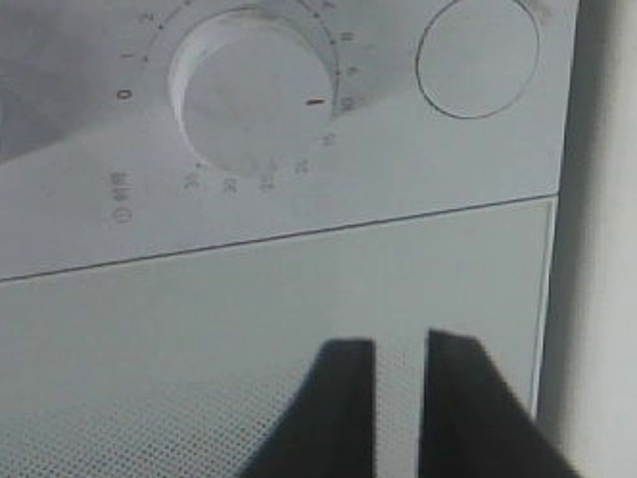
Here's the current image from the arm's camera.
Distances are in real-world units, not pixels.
The direct distance between pixel 279,81 and pixel 183,64 works out to 0.9 inches.
For pixel 279,81 versus pixel 198,375, the deeper object is pixel 198,375.
Measured from the camera, the farther of pixel 119,0 and pixel 60,281 is pixel 60,281.
Between pixel 183,64 and pixel 490,202, the one lying at greater depth is pixel 490,202.
The camera is separated from pixel 2,277 by 9.8 inches.
